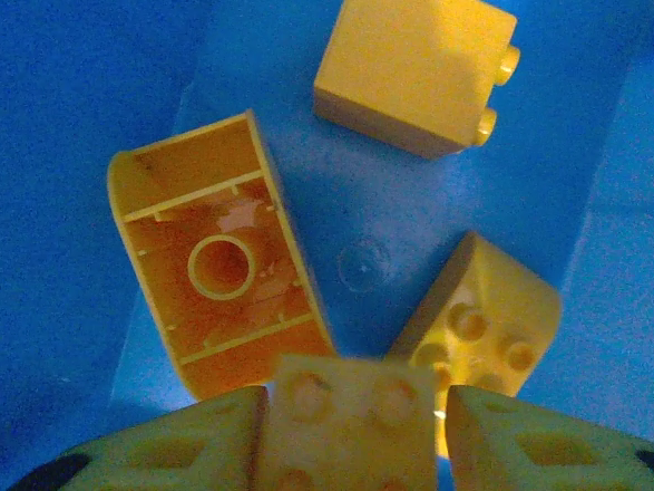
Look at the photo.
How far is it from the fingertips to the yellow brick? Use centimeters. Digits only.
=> 2.1
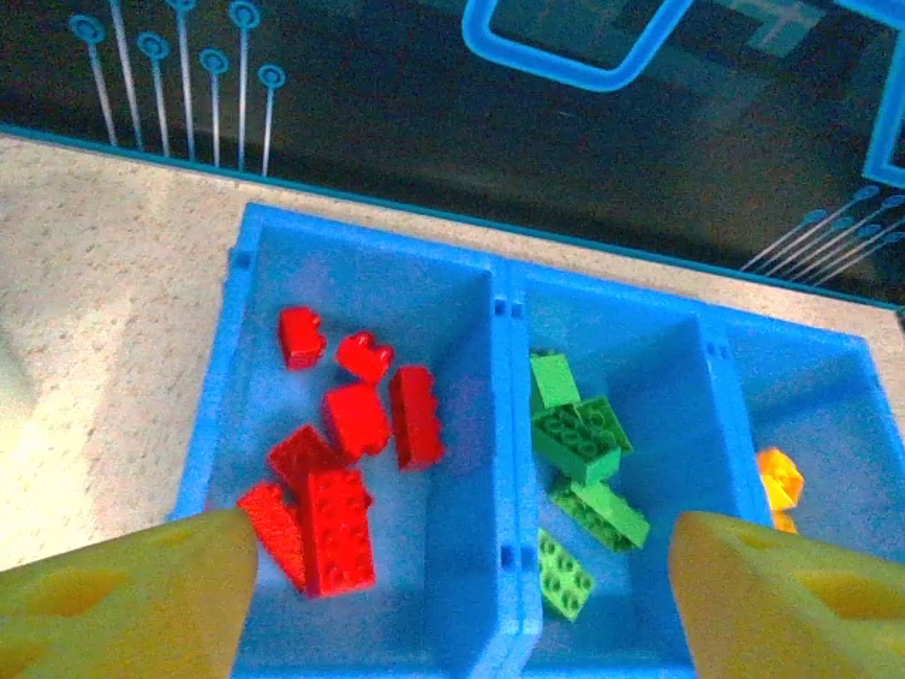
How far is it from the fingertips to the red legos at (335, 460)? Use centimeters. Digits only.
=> 25.0
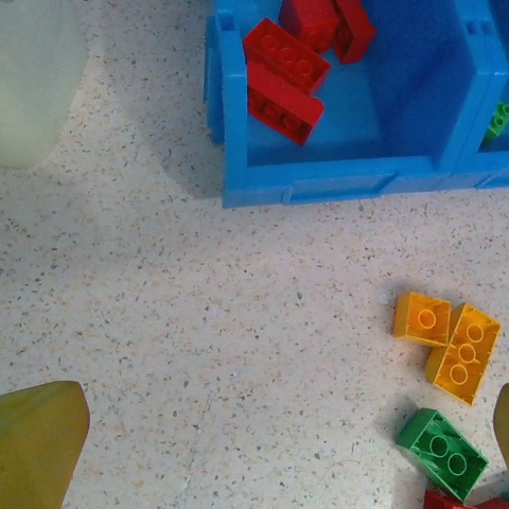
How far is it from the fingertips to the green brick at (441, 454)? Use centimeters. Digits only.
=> 21.6
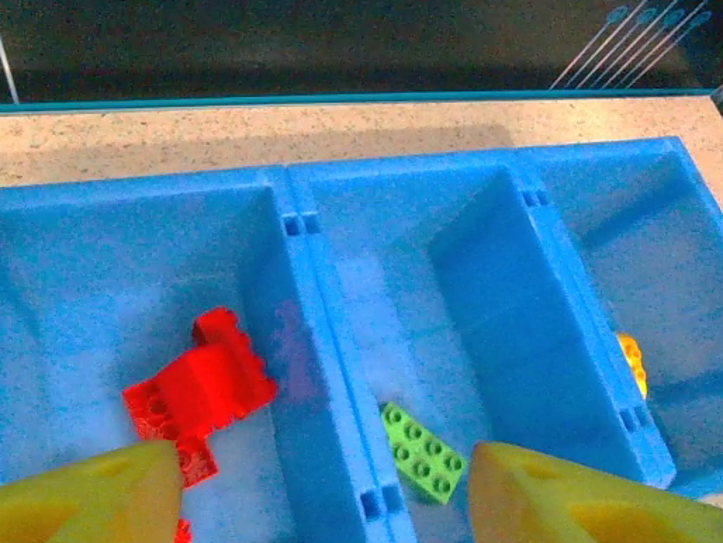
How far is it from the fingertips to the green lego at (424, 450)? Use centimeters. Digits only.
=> 27.0
